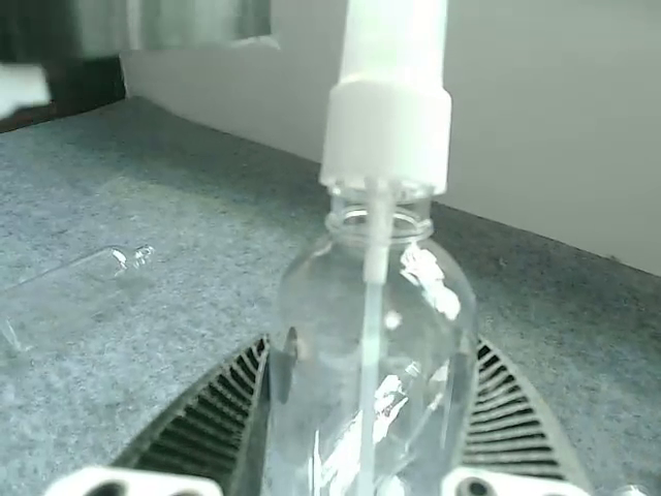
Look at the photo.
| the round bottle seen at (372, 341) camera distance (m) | 0.091 |
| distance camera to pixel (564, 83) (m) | 0.399 |
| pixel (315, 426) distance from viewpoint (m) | 0.098 |
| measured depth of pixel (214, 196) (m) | 0.491 |
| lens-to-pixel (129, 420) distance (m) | 0.276 |
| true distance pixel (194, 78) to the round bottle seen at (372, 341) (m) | 0.624 |
